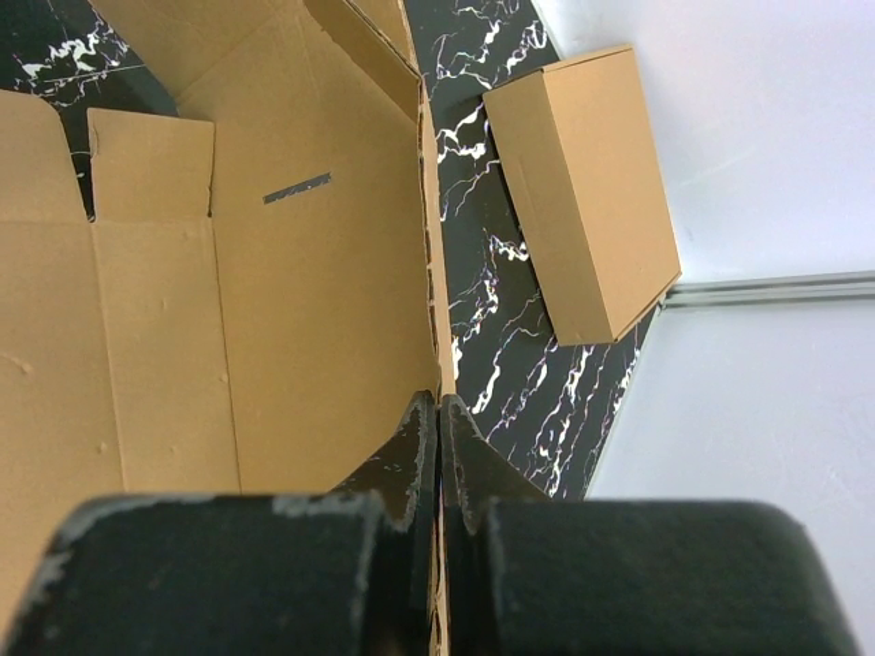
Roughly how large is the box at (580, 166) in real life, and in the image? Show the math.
Actual size ≈ 25.7 cm
Edges: (555, 64), (623, 334)
Apparent size = √((623 - 555)² + (334 - 64)²) = 278 px
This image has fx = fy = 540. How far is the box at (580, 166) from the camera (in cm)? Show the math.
Depth = focal length · actual size / apparent size = 540 · 25.7 / 278 = 49.9 cm
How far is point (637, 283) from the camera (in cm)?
55.3
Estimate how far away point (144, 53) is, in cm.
27.9
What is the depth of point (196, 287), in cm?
30.7
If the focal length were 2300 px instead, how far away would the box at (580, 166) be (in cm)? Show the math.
Depth = focal length · actual size / apparent size = 2300 · 25.7 / 278 = 212.6 cm
